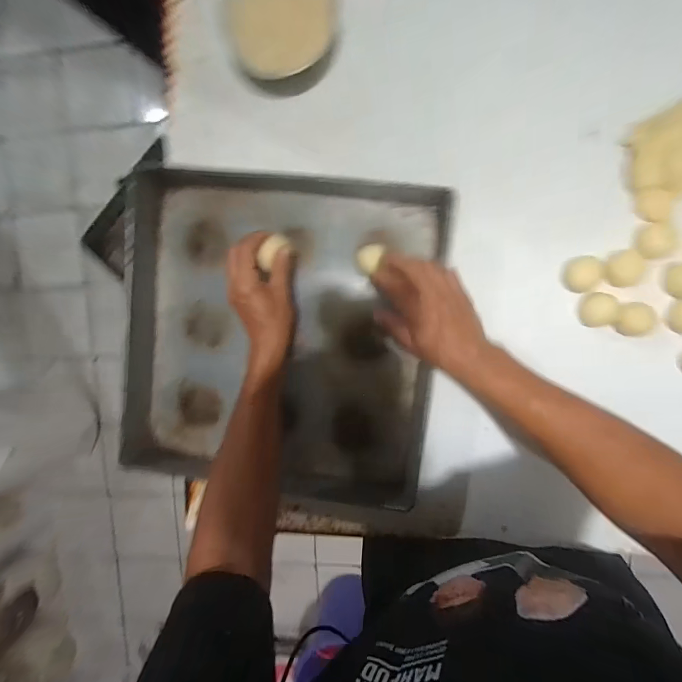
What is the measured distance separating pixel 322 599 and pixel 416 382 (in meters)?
1.383

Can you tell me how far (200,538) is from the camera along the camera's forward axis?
1.127 ft

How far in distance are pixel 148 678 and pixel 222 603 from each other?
0.207ft

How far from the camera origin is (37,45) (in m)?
1.175

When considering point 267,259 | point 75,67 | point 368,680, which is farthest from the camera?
point 75,67

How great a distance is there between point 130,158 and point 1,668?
7.176ft

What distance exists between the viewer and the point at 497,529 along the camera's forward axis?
21.23 inches

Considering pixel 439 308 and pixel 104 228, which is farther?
pixel 104 228

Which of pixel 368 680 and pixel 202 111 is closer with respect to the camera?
pixel 368 680

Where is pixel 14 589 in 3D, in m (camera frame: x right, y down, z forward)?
(-1.345, 1.023, 1.384)

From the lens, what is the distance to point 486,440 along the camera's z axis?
532 mm

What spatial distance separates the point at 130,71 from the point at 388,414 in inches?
61.81

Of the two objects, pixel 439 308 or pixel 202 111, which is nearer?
pixel 439 308

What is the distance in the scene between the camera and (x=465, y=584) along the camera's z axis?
34.3 centimetres

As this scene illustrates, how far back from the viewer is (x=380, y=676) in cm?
24.6

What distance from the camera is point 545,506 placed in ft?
1.748

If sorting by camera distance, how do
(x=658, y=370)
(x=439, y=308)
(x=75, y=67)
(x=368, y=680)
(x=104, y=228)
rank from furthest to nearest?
(x=75, y=67) → (x=104, y=228) → (x=658, y=370) → (x=439, y=308) → (x=368, y=680)

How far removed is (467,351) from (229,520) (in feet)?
1.026

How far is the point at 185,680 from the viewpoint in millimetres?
259

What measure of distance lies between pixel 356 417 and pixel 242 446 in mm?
201

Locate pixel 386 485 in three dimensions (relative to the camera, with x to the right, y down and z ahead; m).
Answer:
(0.072, 0.229, 0.534)

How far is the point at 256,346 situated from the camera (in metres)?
0.413

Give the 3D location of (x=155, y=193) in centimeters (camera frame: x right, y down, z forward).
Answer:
(-28.3, -22.4, 51.2)
